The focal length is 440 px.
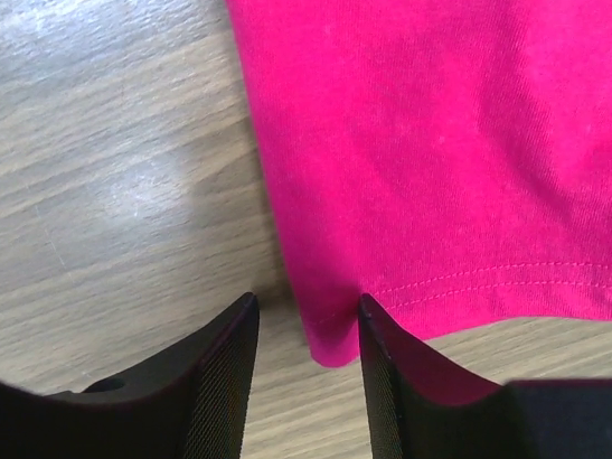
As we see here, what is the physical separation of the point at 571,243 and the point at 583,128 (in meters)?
0.037

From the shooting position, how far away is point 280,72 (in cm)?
11.2

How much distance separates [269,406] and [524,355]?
0.110 metres

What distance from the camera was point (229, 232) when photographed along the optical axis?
13.8cm

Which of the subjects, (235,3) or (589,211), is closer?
(235,3)

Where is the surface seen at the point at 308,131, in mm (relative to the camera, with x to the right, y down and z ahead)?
(1, -27, 120)

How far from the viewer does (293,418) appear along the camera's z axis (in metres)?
0.185

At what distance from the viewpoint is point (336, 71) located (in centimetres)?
11.5

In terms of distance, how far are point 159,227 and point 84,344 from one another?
56 mm

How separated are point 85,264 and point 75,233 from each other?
0.011 metres

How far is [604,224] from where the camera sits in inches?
5.16

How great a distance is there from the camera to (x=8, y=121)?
117mm

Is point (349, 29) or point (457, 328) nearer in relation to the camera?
point (349, 29)

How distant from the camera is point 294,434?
19.0 centimetres

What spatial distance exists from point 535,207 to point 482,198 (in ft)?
0.056

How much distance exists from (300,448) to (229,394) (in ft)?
0.378

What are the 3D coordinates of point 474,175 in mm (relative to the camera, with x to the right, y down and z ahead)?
(51, -16, 131)

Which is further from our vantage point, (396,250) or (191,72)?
(396,250)

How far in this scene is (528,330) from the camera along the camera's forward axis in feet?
0.568

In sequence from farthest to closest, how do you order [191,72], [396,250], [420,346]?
[396,250] > [191,72] > [420,346]

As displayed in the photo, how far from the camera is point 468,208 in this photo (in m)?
0.136

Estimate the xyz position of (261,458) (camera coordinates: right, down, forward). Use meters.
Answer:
(-0.020, 0.105, 0.196)

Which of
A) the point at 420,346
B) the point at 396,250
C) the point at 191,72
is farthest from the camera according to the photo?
the point at 396,250
